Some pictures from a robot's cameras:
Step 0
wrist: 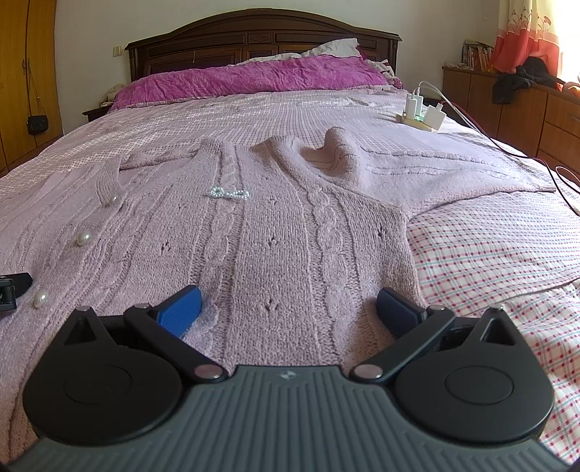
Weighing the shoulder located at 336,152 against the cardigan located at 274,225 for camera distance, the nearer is the cardigan.
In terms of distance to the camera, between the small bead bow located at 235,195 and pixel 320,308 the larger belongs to the small bead bow located at 235,195.
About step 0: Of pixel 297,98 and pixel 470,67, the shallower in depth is pixel 297,98.
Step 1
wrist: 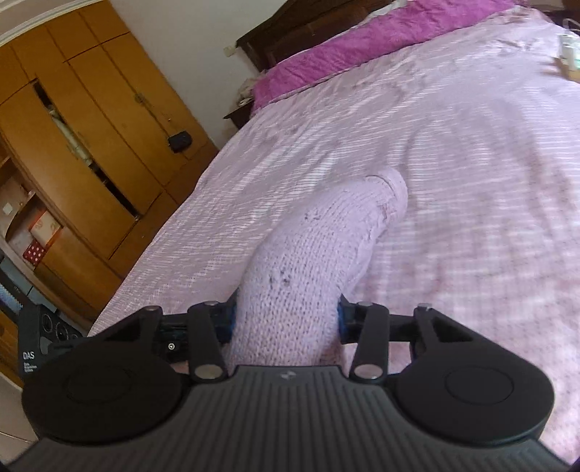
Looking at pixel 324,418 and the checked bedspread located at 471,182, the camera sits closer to pixel 324,418.
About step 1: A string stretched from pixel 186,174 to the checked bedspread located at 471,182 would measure 249 cm.
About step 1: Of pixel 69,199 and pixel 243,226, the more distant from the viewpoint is pixel 69,199.
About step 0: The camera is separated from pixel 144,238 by 16 cm.
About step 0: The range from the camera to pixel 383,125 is 59 cm.
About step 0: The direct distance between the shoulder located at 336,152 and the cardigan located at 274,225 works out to 14 cm.
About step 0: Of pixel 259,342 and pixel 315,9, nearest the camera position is pixel 259,342.
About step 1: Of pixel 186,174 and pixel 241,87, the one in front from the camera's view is pixel 241,87.
